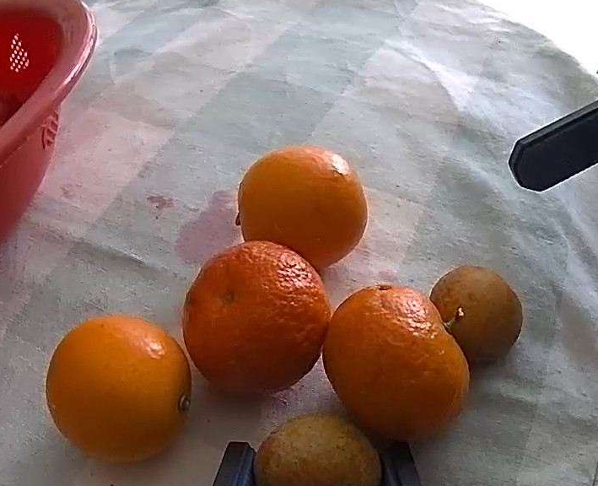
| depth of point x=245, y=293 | 122 mm |
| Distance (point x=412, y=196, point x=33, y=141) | 134 mm |
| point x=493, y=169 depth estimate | 193 mm |
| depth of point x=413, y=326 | 109 mm |
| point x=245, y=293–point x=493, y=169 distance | 121 mm |
